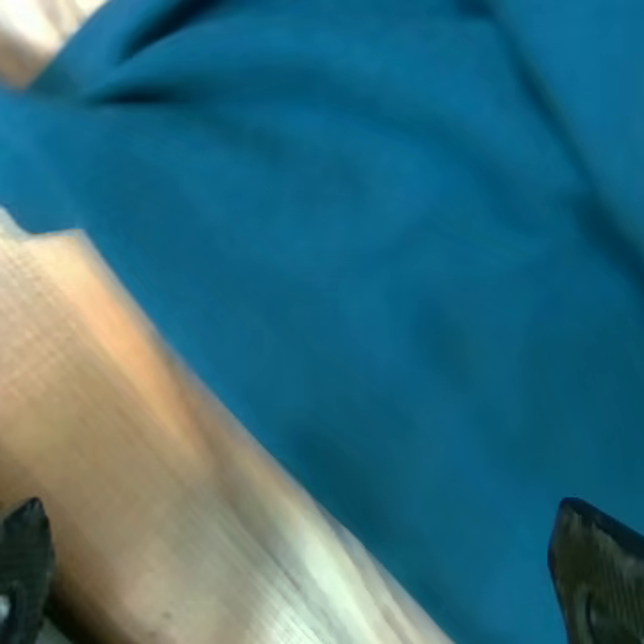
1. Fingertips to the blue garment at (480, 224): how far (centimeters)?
About 13.9 cm.
